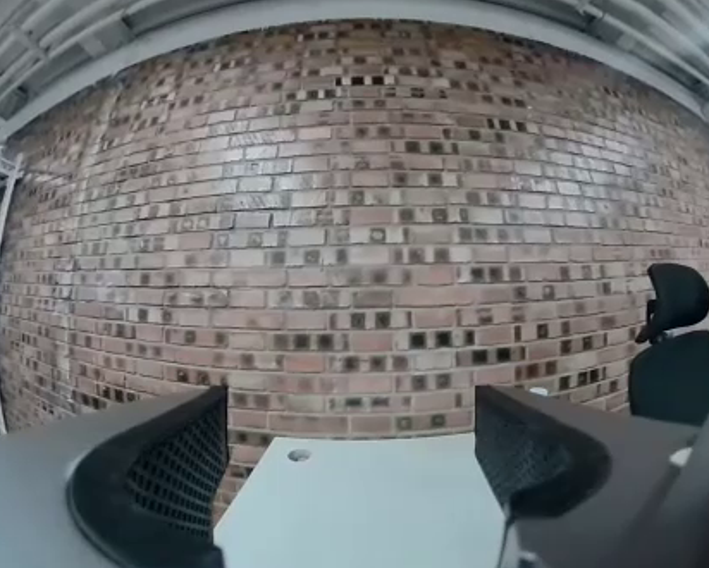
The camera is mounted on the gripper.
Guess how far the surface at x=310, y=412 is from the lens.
67.9 cm.

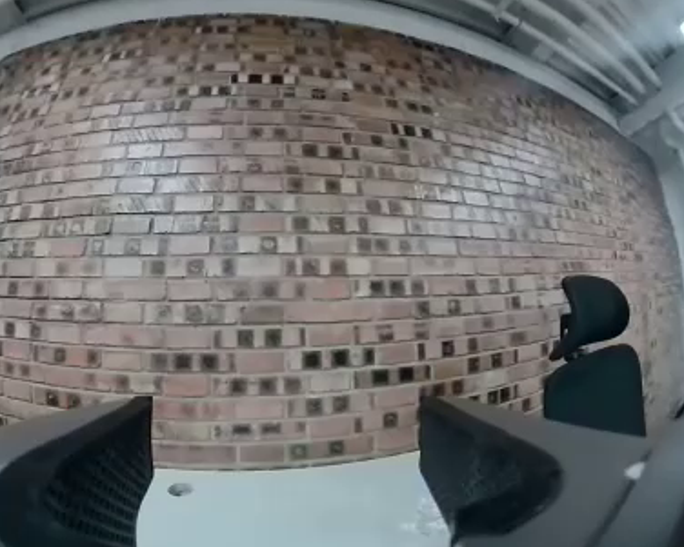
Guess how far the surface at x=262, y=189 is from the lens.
69.5 cm.

